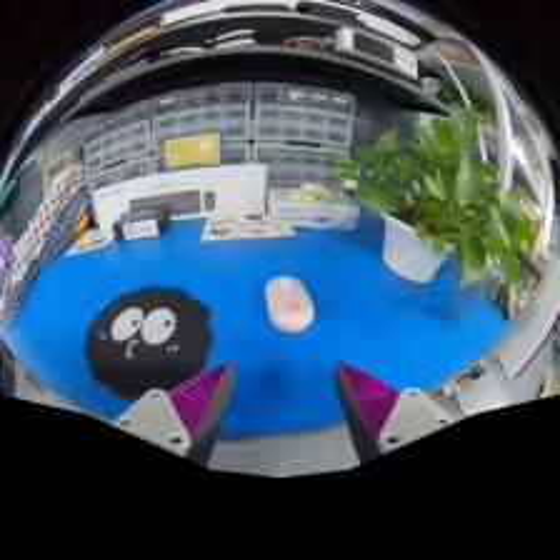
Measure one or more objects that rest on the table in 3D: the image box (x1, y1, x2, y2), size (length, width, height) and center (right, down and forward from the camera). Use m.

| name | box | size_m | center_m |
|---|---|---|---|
| pink computer mouse | [265, 278, 315, 332] | [0.087, 0.055, 0.033] | [0.010, 0.034, 0.292] |

